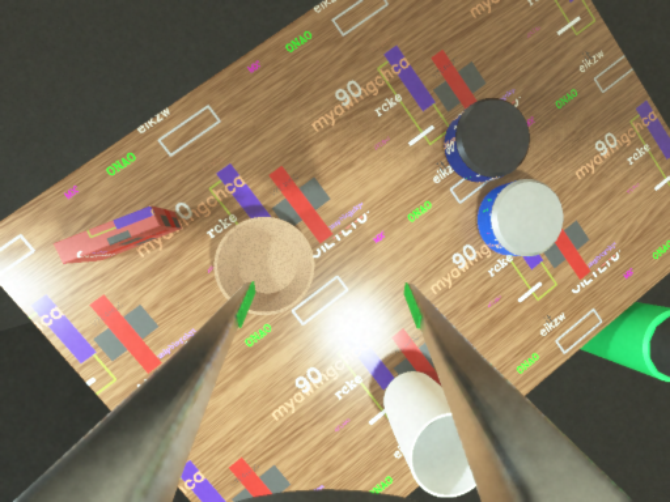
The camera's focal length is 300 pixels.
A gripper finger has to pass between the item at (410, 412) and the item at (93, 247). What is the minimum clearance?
28.6 centimetres
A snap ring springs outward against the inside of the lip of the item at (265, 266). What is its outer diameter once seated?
9.2 centimetres
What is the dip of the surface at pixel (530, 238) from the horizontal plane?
0 degrees
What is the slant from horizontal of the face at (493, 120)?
0 degrees
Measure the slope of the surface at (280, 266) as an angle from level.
0 degrees
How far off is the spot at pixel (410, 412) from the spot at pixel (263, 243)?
22.1 centimetres
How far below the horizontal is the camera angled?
84 degrees
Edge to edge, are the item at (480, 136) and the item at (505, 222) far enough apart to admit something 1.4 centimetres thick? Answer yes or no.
no
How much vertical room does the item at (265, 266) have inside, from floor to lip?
2.4 centimetres
